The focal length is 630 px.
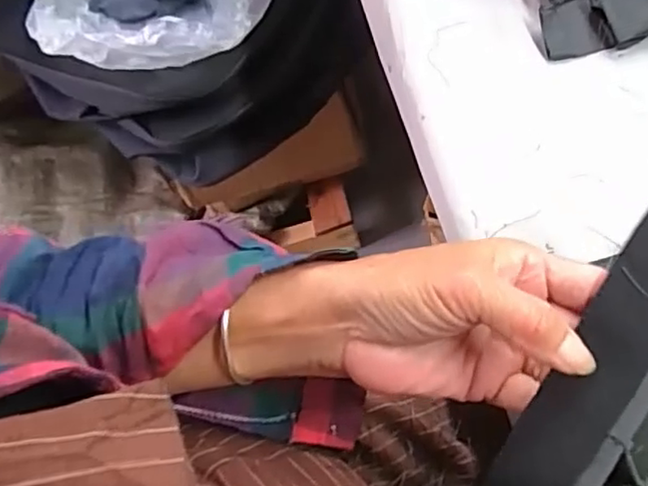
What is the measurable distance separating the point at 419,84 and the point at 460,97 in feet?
0.11

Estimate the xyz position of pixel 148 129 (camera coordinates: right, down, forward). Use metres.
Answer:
(-0.224, -0.157, 0.917)

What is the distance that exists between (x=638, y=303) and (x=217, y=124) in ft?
2.40

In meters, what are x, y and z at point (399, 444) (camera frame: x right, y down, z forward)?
(0.050, 0.123, 0.399)

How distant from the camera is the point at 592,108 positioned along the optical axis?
1.334 ft

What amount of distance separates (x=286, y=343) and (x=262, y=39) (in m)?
0.66

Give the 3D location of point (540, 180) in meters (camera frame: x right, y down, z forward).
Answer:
(0.145, -0.042, 0.400)

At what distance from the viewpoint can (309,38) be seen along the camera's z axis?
88.5cm

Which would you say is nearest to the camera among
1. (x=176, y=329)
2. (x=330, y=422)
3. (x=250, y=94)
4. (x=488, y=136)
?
(x=176, y=329)

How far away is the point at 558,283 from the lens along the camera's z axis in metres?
0.27

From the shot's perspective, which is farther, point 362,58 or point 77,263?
point 362,58

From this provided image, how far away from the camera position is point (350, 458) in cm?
39.0

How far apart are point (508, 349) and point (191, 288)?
0.14 metres

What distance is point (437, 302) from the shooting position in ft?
0.80

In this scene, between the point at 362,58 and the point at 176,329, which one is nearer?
the point at 176,329

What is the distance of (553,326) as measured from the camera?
0.23m

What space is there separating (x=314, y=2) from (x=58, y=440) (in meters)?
0.77

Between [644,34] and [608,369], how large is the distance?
0.981ft

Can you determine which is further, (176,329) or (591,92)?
(591,92)

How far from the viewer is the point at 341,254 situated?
28.7cm

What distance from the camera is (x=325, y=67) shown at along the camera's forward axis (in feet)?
2.96

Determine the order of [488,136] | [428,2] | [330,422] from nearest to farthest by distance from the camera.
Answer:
[330,422], [488,136], [428,2]

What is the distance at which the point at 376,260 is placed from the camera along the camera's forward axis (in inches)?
10.62
